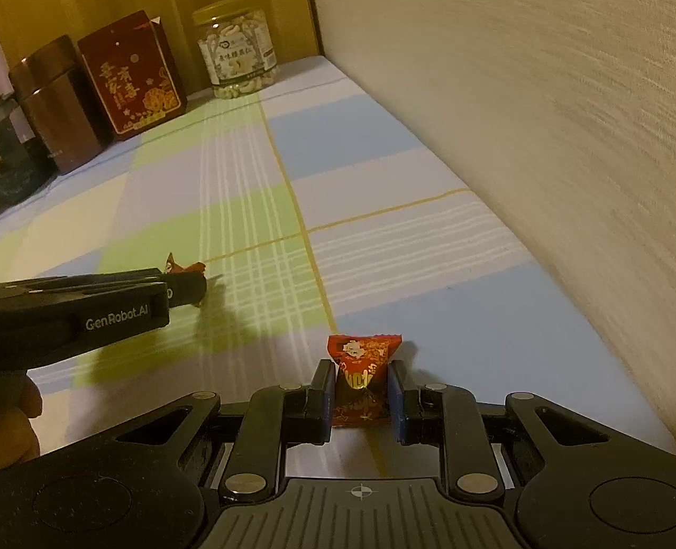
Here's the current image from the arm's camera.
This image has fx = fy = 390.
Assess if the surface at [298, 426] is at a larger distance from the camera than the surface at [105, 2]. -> nope
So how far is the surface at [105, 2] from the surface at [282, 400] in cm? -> 64.4 cm
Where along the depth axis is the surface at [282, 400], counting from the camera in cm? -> 9.0 cm
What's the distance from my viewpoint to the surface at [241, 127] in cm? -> 41.9 cm
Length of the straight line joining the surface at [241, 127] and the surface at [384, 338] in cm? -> 35.2 cm
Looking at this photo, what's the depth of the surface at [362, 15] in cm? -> 35.3 cm
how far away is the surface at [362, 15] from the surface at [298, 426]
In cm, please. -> 40.9 cm
